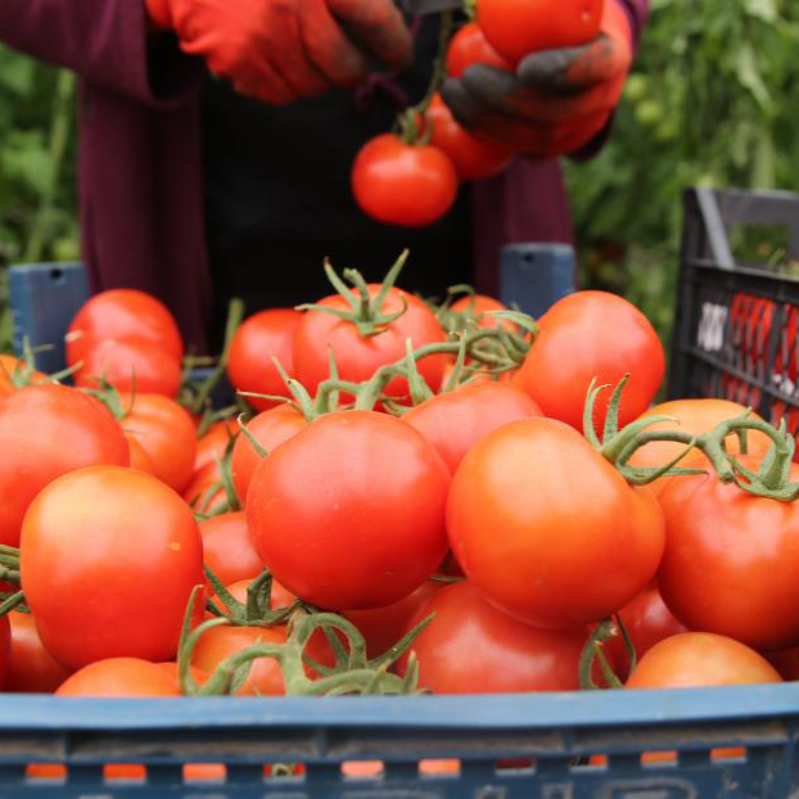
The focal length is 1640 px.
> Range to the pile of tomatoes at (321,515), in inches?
about 22.8 in
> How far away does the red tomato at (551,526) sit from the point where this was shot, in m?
about 0.553 m
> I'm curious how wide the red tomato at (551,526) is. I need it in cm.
about 7.4 cm
